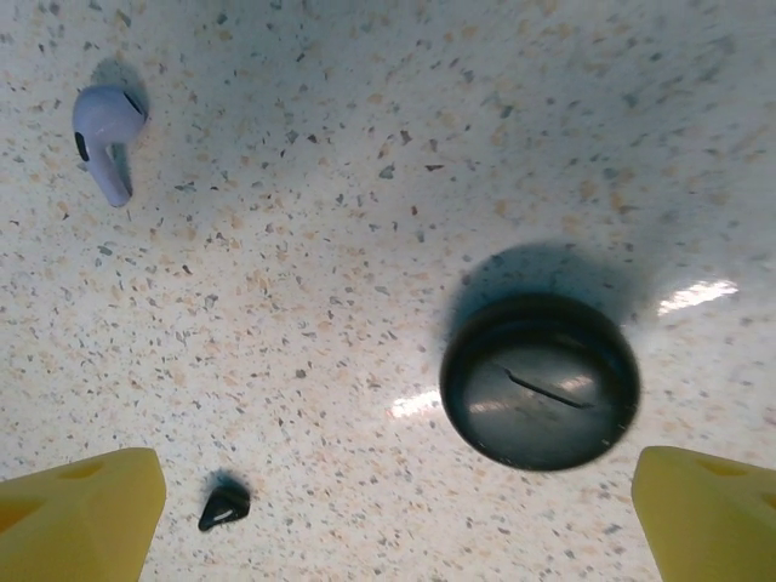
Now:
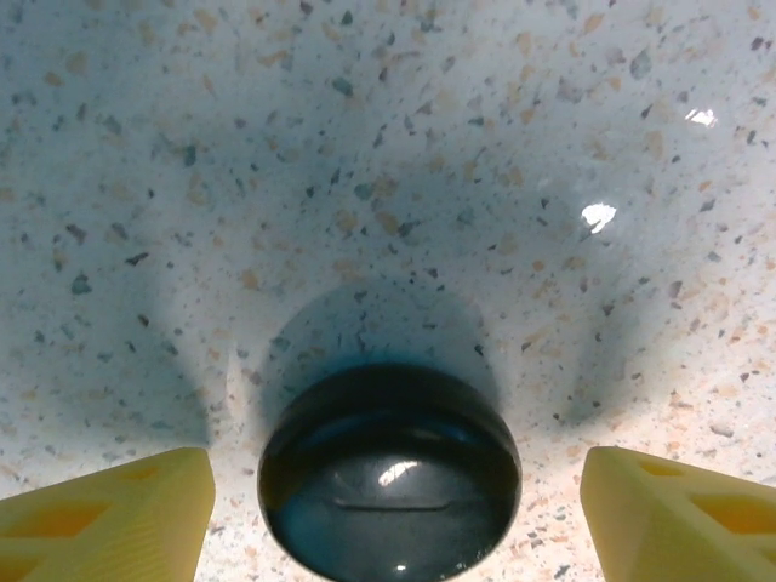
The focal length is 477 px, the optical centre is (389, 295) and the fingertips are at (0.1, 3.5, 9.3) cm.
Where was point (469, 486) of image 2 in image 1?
[606, 398]
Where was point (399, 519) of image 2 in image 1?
[549, 402]
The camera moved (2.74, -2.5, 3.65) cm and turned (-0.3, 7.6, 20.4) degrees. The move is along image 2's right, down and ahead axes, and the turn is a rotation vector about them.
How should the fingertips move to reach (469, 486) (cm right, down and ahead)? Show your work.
In image 1: (606, 398)
Lens distortion: small
Without the rotation = (606, 398) rotated by (0.3, -7.6, -20.4) degrees = (555, 323)
Shift in y = 323 - 486 = -163 px
Pixels from centre = 323 - 295 = 28 px
Depth = (focal length * move down - pixels from centre * move ahead) / shift = (477 * (-2.5) - 28 * 3.65) / (-163) = (-1192.5 - 102.2) / (-163) = -1294.7 / (-163) = 7.9 cm
Right of the camera = (x - centre x) * depth / focal length = (469 - 389) * 7.9 / 477 = 1.3 cm
Down from the camera = (y - centre y) * depth / focal length = (486 - 295) * 7.9 / 477 = 3.2 cm
Offset = (right, down, depth) - fingertips = (1.3, 3.2, 7.9) - (0.1, 3.5, 9.3) = (1.2, -0.3, -1.4) cm
Would the fingertips close on that exact spot? yes
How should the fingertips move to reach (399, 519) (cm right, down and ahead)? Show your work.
In image 1: (549, 402)
Lens distortion: small
Without the rotation = (549, 402) rotated by (0.3, -7.6, -20.4) degrees = (508, 346)
Shift in y = 346 - 519 = -173 px
Pixels from centre = 346 - 295 = 51 px
Depth = (focal length * move down - pixels from centre * move ahead) / shift = (477 * (-2.5) - 51 * 3.65) / (-173) = (-1192.5 - 186.15) / (-173) = -1378.65 / (-173) = 8.0 cm
Right of the camera = (x - centre x) * depth / focal length = (399 - 389) * 8.0 / 477 = 0.2 cm
Down from the camera = (y - centre y) * depth / focal length = (519 - 295) * 8.0 / 477 = 3.8 cm
Offset = (right, down, depth) - fingertips = (0.2, 3.8, 8.0) - (0.1, 3.5, 9.3) = (0.1, 0.3, -1.3) cm
Would the fingertips close on that exact spot? yes
